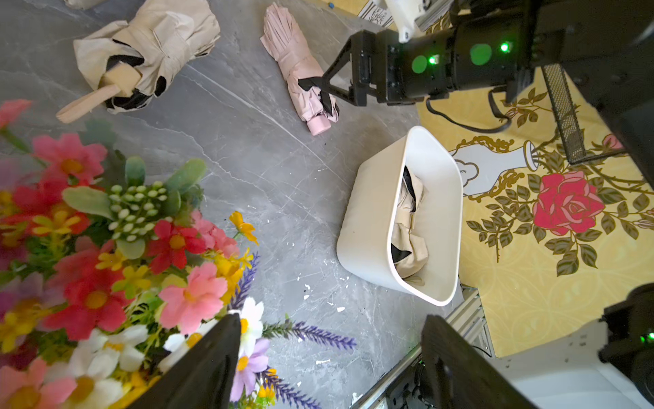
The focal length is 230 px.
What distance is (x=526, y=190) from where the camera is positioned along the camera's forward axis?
539 millimetres

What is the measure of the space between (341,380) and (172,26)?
50.8cm

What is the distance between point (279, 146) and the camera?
1.240ft

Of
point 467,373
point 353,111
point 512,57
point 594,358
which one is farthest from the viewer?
point 353,111

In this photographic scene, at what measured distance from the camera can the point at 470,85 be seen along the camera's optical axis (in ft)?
0.710

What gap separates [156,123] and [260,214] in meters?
0.167

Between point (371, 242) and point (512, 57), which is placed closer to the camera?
point (512, 57)

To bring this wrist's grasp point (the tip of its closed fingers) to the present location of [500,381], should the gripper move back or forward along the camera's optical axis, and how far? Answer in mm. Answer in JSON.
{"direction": "back", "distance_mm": 35}

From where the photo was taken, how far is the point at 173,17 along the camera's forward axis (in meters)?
0.261

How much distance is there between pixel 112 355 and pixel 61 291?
3.7 centimetres

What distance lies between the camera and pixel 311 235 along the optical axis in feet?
1.250

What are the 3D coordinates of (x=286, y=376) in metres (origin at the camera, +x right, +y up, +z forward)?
(-0.059, -0.233, 0.317)

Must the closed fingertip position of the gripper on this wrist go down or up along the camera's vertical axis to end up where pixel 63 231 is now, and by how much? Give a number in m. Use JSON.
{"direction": "up", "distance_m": 0.037}

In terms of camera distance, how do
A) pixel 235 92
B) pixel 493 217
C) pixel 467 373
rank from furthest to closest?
1. pixel 493 217
2. pixel 235 92
3. pixel 467 373

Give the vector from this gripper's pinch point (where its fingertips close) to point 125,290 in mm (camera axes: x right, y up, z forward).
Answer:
(-97, 9, 14)

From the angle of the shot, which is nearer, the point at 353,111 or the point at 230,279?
the point at 230,279

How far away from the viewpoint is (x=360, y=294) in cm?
41.6

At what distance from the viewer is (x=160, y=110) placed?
0.289m

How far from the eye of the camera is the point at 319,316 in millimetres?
362

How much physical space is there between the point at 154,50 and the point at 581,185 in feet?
2.472

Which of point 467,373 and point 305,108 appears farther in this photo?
point 305,108

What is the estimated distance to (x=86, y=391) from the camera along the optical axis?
0.098m

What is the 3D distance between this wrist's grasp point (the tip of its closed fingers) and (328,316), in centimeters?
30.6

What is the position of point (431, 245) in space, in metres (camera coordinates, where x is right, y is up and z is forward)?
(0.182, -0.078, 0.407)

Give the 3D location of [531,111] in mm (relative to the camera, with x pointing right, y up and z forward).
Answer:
(454, 180, 509)

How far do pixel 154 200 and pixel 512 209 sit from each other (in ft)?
2.316

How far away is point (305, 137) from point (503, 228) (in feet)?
1.807
